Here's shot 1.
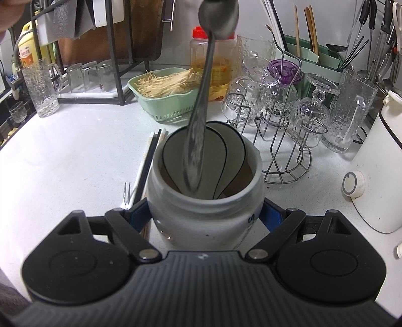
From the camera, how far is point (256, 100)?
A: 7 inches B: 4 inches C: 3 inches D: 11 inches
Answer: D
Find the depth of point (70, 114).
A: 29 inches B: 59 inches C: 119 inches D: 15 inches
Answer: D
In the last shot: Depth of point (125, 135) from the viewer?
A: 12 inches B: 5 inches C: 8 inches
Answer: A
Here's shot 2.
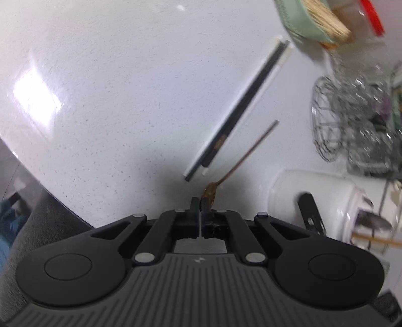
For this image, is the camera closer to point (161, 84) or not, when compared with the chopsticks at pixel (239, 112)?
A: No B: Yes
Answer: B
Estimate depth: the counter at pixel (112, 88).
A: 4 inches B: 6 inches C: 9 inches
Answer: B
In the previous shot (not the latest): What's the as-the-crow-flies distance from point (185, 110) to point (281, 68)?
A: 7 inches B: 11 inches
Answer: A
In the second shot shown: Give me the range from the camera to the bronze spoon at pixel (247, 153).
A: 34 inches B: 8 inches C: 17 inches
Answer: B
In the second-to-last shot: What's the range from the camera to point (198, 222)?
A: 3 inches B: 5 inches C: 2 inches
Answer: A
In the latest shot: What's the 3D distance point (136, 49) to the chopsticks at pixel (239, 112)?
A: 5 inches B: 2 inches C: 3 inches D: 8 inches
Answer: A
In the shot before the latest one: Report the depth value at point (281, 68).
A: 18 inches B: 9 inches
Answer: B
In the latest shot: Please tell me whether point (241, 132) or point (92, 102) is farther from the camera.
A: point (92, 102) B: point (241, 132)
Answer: B
